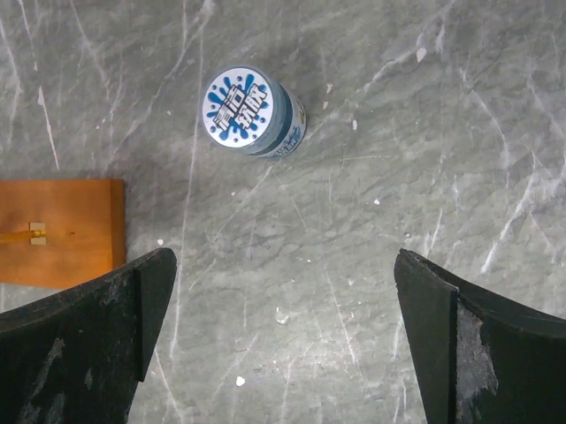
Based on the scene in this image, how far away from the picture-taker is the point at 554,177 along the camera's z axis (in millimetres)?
271

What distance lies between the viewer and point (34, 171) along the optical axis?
458 millimetres

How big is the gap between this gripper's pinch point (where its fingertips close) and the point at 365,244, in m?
0.187

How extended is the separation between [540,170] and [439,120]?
0.082 m

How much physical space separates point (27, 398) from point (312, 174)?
0.282 m

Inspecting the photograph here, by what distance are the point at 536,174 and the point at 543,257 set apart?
2.44 inches

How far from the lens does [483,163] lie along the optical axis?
28.8 centimetres

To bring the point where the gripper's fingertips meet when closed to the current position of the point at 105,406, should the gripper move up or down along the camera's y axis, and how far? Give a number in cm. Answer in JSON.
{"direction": "down", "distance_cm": 3.2}

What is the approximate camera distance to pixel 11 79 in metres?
0.464

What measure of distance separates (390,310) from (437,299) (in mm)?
229

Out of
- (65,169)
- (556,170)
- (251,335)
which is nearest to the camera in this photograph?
(556,170)

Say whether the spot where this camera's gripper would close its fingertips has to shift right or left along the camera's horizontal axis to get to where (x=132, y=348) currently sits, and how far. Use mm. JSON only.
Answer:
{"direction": "left", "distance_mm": 45}

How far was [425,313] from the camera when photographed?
0.112 meters

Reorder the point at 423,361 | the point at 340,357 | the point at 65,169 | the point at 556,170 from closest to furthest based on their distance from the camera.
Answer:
the point at 423,361
the point at 556,170
the point at 340,357
the point at 65,169

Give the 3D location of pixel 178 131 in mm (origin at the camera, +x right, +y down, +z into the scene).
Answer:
(-104, -80, 384)

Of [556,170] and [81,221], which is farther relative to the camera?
[81,221]

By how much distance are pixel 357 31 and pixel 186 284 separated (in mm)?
285

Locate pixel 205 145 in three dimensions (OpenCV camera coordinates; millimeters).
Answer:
(-74, -64, 373)

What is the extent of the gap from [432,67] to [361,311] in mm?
208

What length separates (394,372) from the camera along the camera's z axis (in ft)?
1.047

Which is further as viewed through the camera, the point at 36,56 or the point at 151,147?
the point at 36,56

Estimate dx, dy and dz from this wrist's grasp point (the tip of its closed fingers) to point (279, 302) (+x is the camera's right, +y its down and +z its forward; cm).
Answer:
(-0.3, 6.5, 20.4)

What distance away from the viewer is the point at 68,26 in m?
0.429

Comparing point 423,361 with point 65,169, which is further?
point 65,169

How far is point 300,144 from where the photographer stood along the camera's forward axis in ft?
1.112

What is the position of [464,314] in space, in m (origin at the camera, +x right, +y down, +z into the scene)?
(0.042, 0.023, 0.086)

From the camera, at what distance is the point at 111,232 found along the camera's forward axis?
0.395 m
